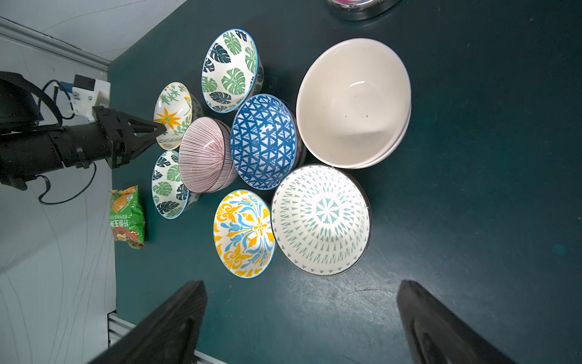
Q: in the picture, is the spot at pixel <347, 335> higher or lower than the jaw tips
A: Lower.
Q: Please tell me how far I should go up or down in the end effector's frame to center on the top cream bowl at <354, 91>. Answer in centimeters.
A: up by 6.5
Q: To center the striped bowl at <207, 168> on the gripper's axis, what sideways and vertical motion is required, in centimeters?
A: left by 16.1 and down by 6.2
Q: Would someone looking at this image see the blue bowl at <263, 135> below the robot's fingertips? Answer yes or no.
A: No.
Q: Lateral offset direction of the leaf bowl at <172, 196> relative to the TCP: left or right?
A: left
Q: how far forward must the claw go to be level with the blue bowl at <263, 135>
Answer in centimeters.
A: 25.5
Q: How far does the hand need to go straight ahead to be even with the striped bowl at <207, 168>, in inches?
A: 10.8
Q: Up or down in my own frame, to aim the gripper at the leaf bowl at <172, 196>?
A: down
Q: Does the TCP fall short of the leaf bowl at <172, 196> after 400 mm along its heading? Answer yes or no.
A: No.
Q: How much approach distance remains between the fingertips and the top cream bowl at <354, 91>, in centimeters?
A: 20.2
